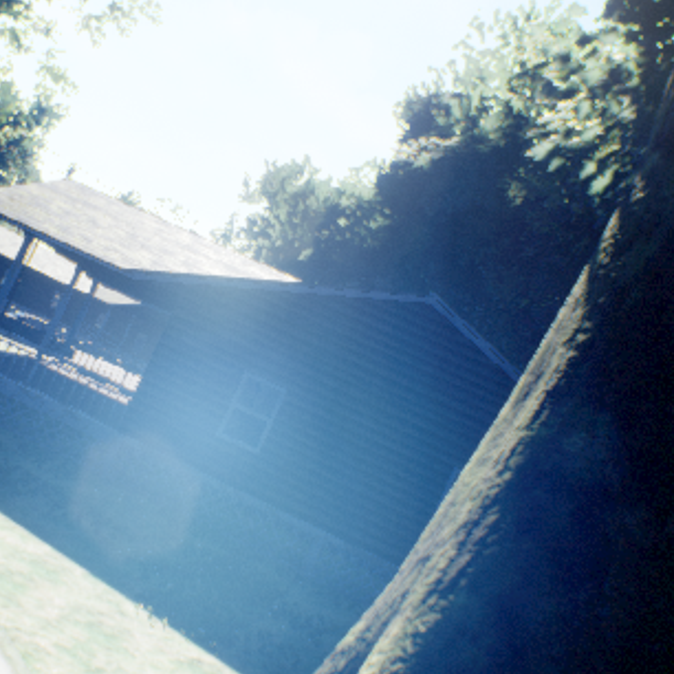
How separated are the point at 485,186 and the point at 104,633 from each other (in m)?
25.0

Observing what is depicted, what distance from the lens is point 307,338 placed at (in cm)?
1597

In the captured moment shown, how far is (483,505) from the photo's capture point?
6556 mm

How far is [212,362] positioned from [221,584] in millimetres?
5406

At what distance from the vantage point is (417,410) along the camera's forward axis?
633 inches

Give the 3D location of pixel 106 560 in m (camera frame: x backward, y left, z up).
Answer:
(-10.20, 3.50, -3.39)

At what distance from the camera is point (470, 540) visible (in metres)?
6.33

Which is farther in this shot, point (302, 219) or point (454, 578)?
point (302, 219)

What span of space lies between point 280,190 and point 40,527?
942 inches

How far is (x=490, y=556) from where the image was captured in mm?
6077

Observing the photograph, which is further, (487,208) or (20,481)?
(487,208)

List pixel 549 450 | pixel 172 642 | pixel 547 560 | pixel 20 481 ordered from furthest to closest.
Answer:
pixel 20 481, pixel 172 642, pixel 549 450, pixel 547 560

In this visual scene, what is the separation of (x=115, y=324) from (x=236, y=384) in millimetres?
53033

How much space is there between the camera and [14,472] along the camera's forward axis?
12.2m

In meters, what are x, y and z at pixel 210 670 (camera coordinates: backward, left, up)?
(-8.35, 1.56, -4.02)

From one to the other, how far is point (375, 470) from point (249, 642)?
6415 mm

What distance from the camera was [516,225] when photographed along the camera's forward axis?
32.2 m

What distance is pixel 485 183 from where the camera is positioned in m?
29.5

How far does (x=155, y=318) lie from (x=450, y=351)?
50045 millimetres

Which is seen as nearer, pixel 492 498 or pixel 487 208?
pixel 492 498

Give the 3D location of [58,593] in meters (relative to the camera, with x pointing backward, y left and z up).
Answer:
(-8.20, 3.44, -3.17)

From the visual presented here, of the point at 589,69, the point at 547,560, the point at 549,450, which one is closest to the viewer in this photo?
the point at 547,560

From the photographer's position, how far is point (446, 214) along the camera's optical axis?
29627 mm
